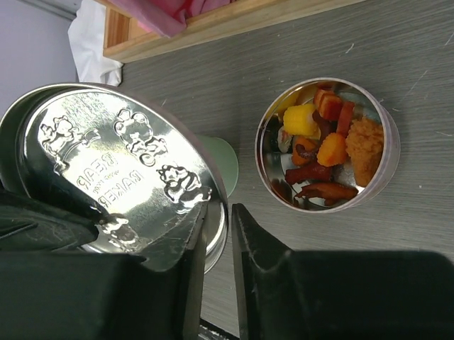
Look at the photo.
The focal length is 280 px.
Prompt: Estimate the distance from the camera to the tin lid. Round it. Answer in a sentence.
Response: The tin lid appears at a camera distance of 6 inches.

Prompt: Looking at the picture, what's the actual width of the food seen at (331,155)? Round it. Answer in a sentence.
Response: A gripper closing on the food seen at (331,155) needs an opening of about 1 inch.

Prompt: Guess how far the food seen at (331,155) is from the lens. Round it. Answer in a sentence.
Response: The picture puts the food seen at (331,155) at a depth of 11 inches.

